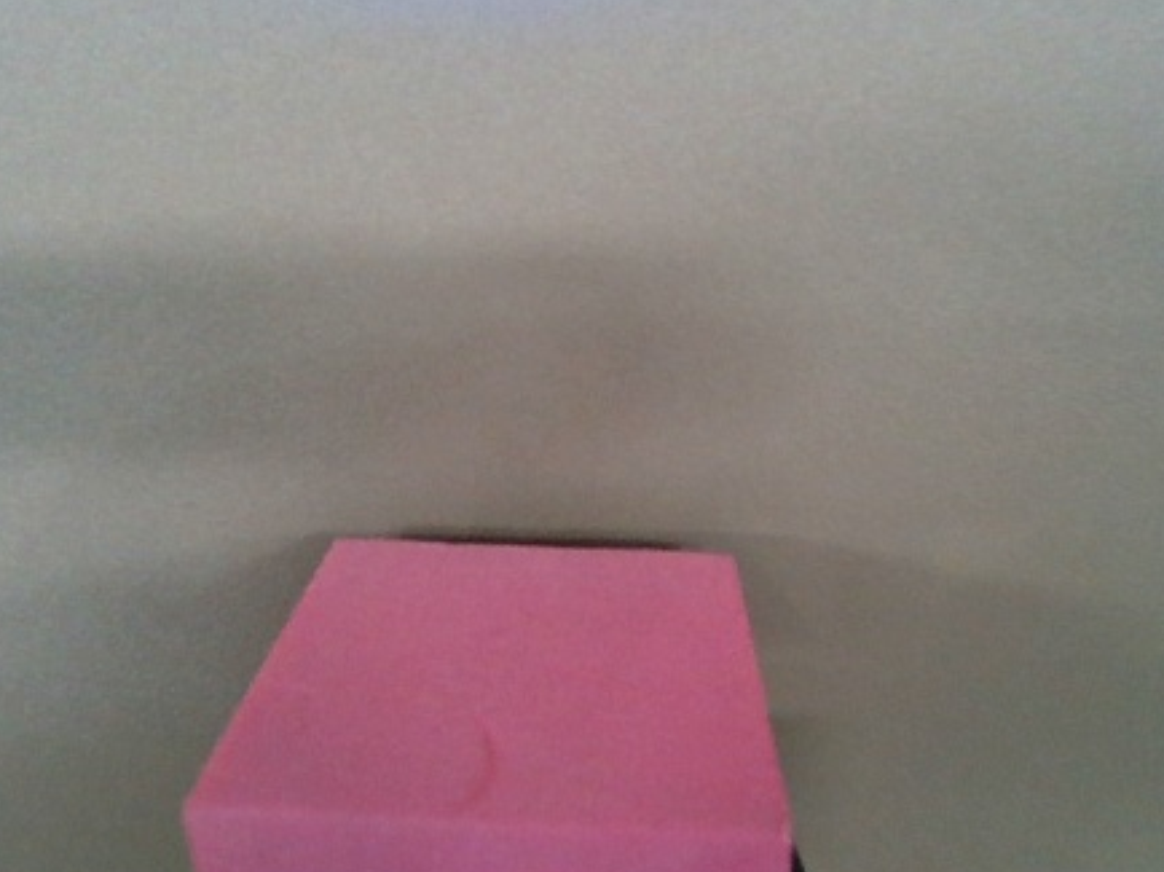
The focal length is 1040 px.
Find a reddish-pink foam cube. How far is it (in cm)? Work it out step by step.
Position in the image: (489, 819)
Edge pixels: (186, 819), (787, 819)
Apparent size = 787 − 186 = 601 px
Physical size ≈ 6.0 cm
Depth = focal length × physical size ÷ apparent size = 1040 × 6.0 ÷ 601 = 10.4 cm
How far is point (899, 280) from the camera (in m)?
0.14
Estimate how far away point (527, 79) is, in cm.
13.5
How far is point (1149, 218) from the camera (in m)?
0.14
